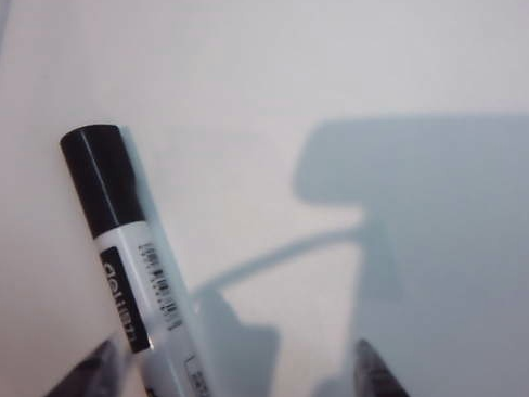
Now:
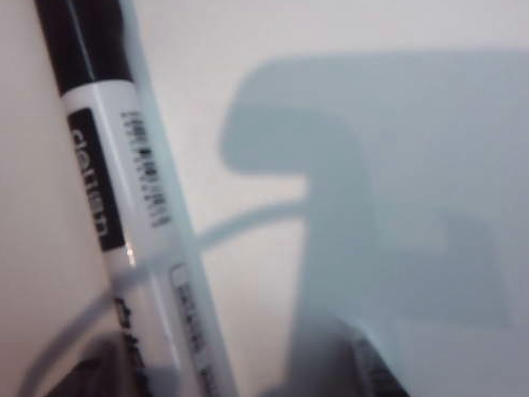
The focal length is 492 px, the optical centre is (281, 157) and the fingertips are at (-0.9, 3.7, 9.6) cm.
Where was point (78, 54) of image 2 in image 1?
[105, 207]
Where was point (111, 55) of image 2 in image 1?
[128, 204]
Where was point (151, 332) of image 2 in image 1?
out of view
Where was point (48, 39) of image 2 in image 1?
[82, 199]
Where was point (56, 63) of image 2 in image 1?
[89, 216]
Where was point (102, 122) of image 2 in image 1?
[125, 254]
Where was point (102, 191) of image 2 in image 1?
[129, 307]
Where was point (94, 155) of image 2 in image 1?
[121, 280]
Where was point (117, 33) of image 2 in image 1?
[131, 186]
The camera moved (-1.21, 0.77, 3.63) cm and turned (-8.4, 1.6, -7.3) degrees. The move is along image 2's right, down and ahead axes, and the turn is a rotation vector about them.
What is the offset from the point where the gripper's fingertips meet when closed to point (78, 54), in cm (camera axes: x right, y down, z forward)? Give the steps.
Match in image 1: (105, 207)
Lens distortion: small
Without the rotation = (105, 207) rotated by (8.4, -1.6, 7.3) degrees = (89, 111)
Shift in y = 111 - 54 = 57 px
Pixels from centre = 111 - 157 = -46 px
Depth = (focal length · move down - pixels from centre · move ahead) / shift = (492 · 0.77 - (-46) · 3.63) / 57 = (378.84 - (-166.98)) / 57 = 545.82 / 57 = 9.6 cm
Right of the camera = (x - centre x) · depth / focal length = (78 - 281) · 9.6 / 492 = -4.0 cm
Down from the camera = (y - centre y) · depth / focal length = (54 - 157) · 9.6 / 492 = -2.0 cm
Offset = (right, down, depth) - fingertips = (-4.0, -2.0, 9.6) - (-0.9, 3.7, 9.6) = (-3.1, -5.7, 0.0) cm
If I closed now, would that point be between the fingertips? no
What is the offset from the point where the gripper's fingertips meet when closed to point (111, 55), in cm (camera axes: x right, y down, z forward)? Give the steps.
Match in image 1: (128, 204)
Lens distortion: small
Without the rotation = (128, 204) rotated by (8.4, -1.6, 7.3) degrees = (113, 111)
Shift in y = 111 - 55 = 56 px
Pixels from centre = 111 - 157 = -46 px
Depth = (focal length · move down - pixels from centre · move ahead) / shift = (492 · 0.77 - (-46) · 3.63) / 56 = (378.84 - (-166.98)) / 56 = 545.82 / 56 = 9.7 cm
Right of the camera = (x - centre x) · depth / focal length = (111 - 281) · 9.7 / 492 = -3.4 cm
Down from the camera = (y - centre y) · depth / focal length = (55 - 157) · 9.7 / 492 = -2.0 cm
Offset = (right, down, depth) - fingertips = (-3.4, -2.0, 9.7) - (-0.9, 3.7, 9.6) = (-2.5, -5.7, 0.1) cm
If I closed now, would that point be between the fingertips? no
